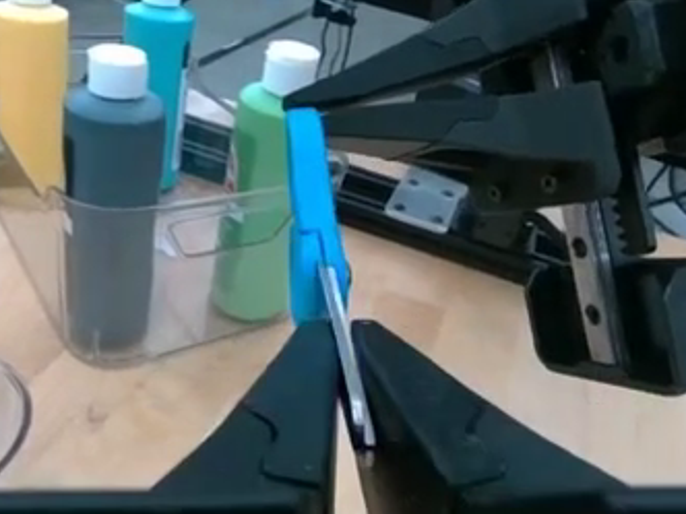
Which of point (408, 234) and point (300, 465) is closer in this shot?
point (300, 465)

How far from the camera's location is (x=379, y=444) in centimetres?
8.5

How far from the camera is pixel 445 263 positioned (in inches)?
20.55

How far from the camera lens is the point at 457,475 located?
63 millimetres

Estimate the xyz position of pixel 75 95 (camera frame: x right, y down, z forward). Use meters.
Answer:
(-0.125, -0.075, 0.297)

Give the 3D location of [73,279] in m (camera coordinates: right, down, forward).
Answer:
(-0.133, 0.011, 0.319)

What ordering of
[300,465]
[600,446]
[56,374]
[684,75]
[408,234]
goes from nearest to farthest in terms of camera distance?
[300,465], [684,75], [56,374], [600,446], [408,234]

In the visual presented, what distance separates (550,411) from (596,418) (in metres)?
0.028

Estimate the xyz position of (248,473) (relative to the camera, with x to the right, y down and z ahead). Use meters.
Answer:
(-0.009, 0.020, 0.061)

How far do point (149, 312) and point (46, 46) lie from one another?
195mm

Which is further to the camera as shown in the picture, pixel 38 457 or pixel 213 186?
pixel 213 186

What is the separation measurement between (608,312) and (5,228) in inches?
15.21

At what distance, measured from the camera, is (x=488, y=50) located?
177mm

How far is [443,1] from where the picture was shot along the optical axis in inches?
8.36

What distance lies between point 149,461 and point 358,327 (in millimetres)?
242

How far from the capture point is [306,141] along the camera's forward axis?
0.472 ft

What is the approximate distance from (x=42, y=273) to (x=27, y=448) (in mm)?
115

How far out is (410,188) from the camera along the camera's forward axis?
563 mm

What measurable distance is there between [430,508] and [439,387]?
1.7cm

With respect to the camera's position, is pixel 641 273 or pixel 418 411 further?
pixel 641 273

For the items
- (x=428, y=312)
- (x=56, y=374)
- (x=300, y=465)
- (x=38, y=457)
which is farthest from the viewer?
(x=428, y=312)

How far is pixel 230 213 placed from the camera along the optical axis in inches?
13.10

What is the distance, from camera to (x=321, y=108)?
172 mm
